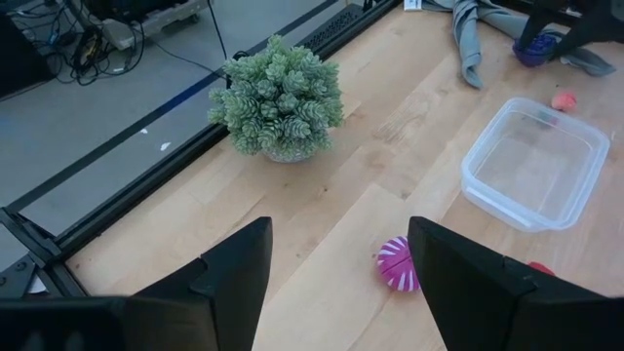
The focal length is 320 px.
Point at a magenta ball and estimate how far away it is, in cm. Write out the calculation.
Position in the image: (395, 266)
Endpoints: (389, 241), (402, 291)
Size in pixels = sqrt((402 - 389)**2 + (291 - 241)**2) = 52 px
True size ~ 4.9 cm
Distance = focal length * true size / size in pixels = 320 * 4.9 / 52 = 30.2 cm
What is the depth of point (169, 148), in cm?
164.4
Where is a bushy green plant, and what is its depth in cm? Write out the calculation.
Position in the image: (278, 108)
Endpoints: (275, 149), (278, 36)
Size in pixels = sqrt((278 - 275)**2 + (149 - 36)**2) = 113 px
True size ~ 12.3 cm
Distance = focal length * true size / size in pixels = 320 * 12.3 / 113 = 34.8 cm
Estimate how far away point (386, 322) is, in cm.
30.8
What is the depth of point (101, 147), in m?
1.662
